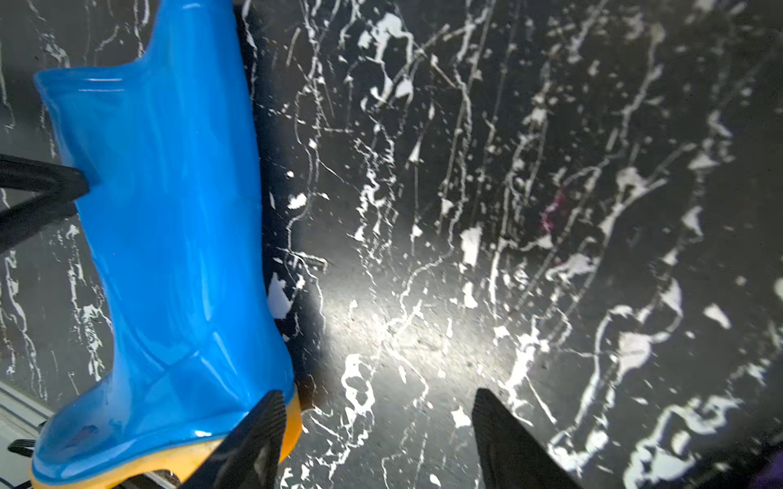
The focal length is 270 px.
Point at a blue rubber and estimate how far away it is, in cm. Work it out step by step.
Pixel: (153, 121)
Endpoints: (107, 67), (167, 448)
Apparent size = √((167 − 107)² + (448 − 67)²) = 386 px
True size ≈ 24.7 cm
Depth = focal length × true size / apparent size = 270 × 24.7 / 386 = 17.3 cm
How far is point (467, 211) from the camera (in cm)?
15.2
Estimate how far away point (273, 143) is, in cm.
18.1
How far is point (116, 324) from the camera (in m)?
0.21
